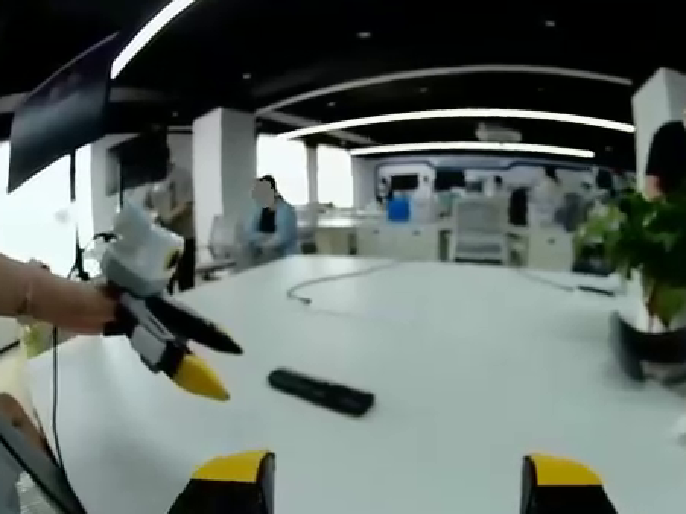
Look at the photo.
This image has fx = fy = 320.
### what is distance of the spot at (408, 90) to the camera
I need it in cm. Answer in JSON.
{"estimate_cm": 391.5}

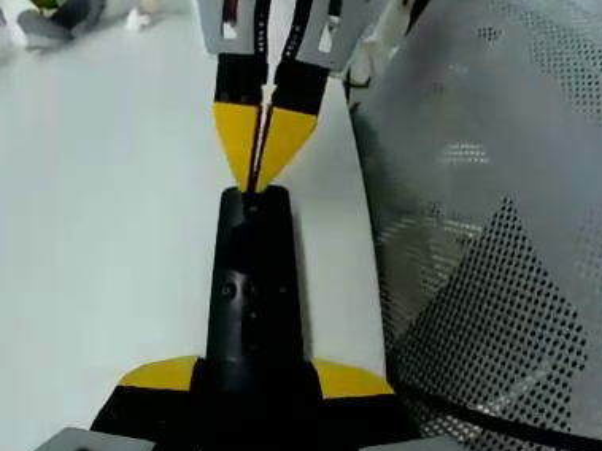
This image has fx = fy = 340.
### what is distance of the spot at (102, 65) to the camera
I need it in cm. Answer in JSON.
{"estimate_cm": 32.7}

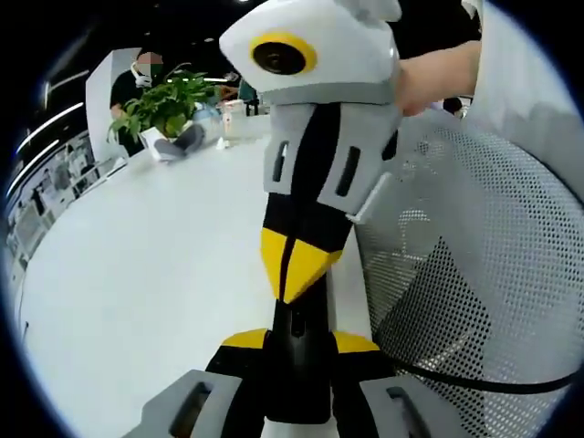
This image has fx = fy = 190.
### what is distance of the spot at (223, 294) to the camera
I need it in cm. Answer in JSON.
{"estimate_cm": 15.2}

